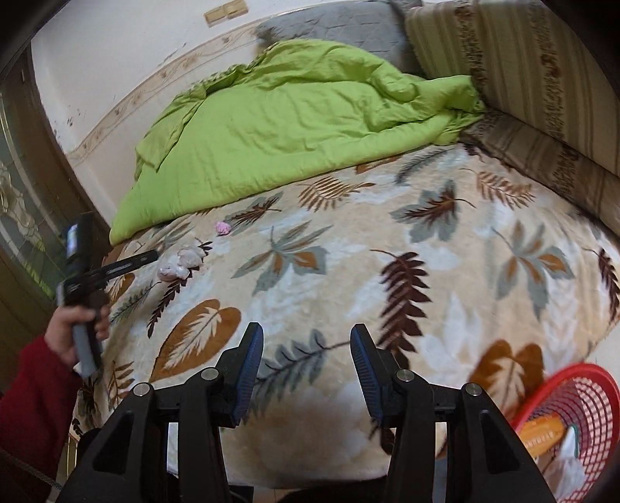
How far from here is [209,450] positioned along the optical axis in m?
0.044

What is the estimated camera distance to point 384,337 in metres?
0.218

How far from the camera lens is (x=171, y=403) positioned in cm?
6.3

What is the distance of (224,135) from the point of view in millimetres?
575

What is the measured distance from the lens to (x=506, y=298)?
7.47 inches

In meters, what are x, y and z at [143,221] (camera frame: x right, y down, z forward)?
(-0.507, -0.146, 0.608)

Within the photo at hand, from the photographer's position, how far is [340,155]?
0.513 metres

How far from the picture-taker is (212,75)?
1.876ft

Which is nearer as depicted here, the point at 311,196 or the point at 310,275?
the point at 310,275

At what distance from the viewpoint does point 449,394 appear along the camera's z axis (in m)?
0.066

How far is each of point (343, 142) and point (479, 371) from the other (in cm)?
55.5

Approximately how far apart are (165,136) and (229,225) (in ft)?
1.461

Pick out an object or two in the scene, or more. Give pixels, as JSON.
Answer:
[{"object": "red sleeve", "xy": [35, 391]}, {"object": "red mesh basket", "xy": [589, 382]}]

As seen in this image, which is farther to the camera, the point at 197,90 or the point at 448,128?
the point at 197,90

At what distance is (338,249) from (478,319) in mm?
210

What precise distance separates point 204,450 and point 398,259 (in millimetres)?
290

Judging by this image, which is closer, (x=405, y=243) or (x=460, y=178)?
(x=405, y=243)

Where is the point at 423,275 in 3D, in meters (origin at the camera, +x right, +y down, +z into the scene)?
(0.137, 0.009, 0.254)
